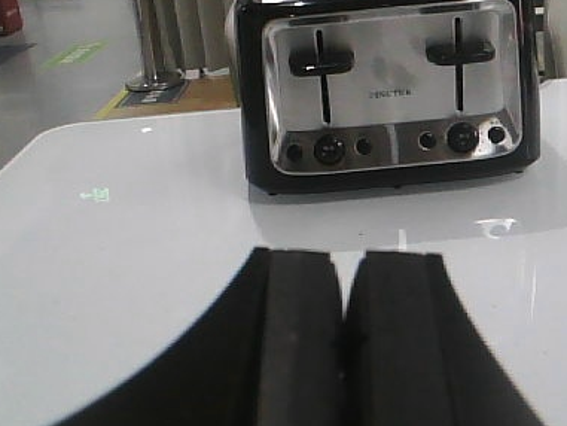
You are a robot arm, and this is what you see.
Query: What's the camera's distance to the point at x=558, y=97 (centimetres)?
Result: 84.2
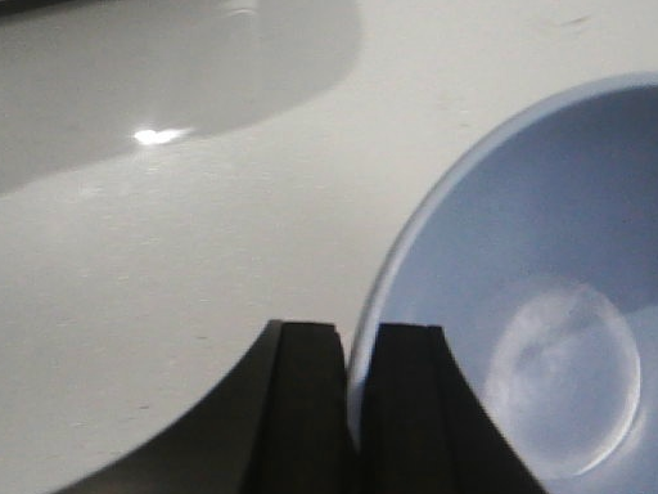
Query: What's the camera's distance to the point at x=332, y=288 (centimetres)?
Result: 30.4
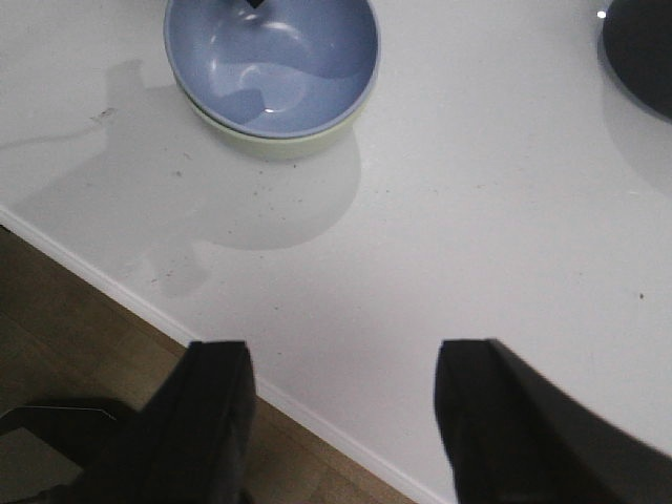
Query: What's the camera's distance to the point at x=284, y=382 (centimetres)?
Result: 31.7
